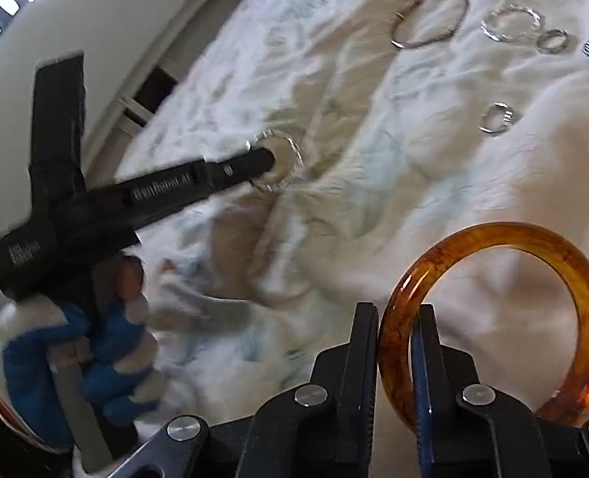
Operator: Estimate depth: pixel 550,351. In m, please. Number only.
Robot: 0.12
Operator: How far does pixel 207,252 lie from the point of view of this shot in m? Number only.
Robot: 0.29
Operator: Compute the depth of pixel 560,172 in camera coordinates. In m, please. Number only.
Robot: 0.14
Operator: nearer the camera? pixel 337,445 or pixel 73,250
Robot: pixel 337,445
Operator: How far from the camera would you say pixel 202,159 is in m? Number only.
Robot: 0.20
